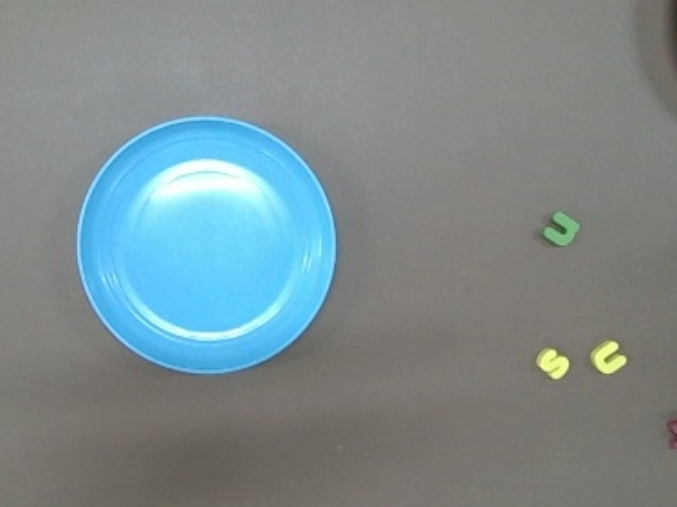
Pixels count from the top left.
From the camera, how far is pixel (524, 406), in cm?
60.4 centimetres, roughly.
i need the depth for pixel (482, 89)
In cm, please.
It's roughly 57.9 centimetres from the lens.
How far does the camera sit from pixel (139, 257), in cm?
53.6 centimetres or so.
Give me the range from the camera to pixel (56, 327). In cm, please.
53.6 centimetres, roughly.
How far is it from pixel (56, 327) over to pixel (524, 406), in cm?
Straight line: 39.2 centimetres.
